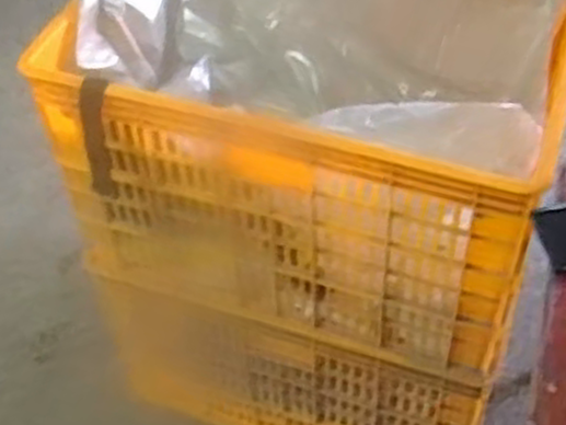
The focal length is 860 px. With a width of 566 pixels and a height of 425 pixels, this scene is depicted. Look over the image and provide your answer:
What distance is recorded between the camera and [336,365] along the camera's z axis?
1.38 meters

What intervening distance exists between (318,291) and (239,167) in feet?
0.89

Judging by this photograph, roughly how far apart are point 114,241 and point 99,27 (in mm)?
339

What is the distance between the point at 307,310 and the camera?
1287 millimetres

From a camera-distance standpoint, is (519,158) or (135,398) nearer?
(519,158)

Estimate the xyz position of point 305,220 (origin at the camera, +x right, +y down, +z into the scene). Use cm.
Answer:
(3.0, 1.0, 111.8)

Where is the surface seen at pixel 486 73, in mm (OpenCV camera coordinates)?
(326, -222, 1350)

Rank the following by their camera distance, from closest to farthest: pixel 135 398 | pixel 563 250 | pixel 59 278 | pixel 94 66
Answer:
pixel 563 250
pixel 94 66
pixel 135 398
pixel 59 278

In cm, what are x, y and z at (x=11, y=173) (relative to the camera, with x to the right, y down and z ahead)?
(-66.1, -9.7, 211.4)

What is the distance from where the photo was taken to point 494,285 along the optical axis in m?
1.07

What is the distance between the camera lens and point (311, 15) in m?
1.34

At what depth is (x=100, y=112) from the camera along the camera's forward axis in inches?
42.44

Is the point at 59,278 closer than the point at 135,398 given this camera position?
No

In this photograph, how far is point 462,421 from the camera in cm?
137.1

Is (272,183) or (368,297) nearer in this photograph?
(272,183)

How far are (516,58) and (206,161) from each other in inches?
20.68

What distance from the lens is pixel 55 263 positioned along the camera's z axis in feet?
6.34

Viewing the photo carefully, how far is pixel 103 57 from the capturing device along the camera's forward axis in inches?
46.82

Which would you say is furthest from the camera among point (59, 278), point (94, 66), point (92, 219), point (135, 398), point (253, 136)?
point (59, 278)

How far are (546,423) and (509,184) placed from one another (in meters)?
0.30

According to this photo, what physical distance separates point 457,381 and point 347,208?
372 mm

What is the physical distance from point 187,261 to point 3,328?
72.7cm

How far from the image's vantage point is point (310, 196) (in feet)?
3.49
